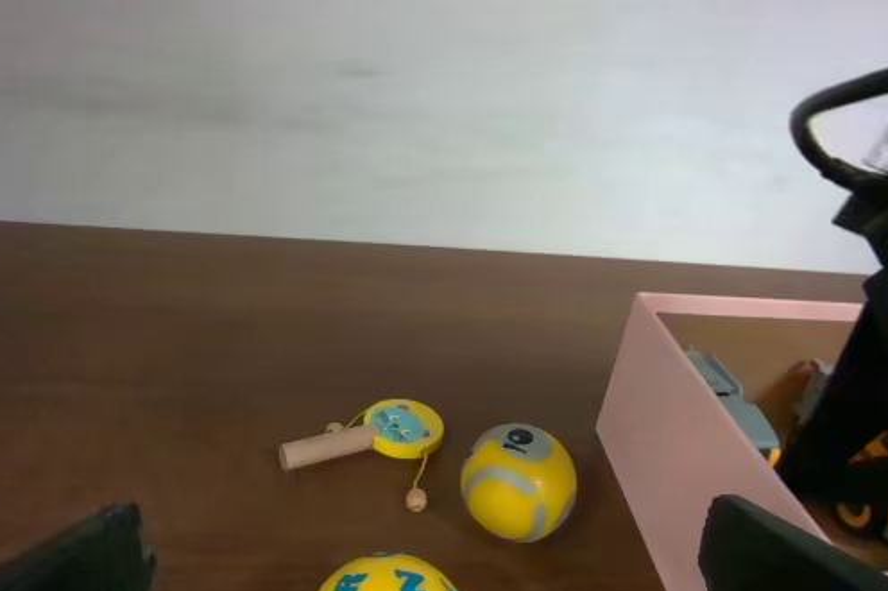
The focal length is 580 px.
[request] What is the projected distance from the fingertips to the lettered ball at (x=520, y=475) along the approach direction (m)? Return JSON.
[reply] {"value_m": 0.143}
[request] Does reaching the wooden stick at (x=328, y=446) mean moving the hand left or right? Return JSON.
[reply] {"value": "left"}
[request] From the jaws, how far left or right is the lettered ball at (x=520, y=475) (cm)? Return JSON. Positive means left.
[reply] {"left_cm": -4.2}
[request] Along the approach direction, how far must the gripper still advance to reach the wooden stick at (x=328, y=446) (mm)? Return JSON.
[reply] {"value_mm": 196}
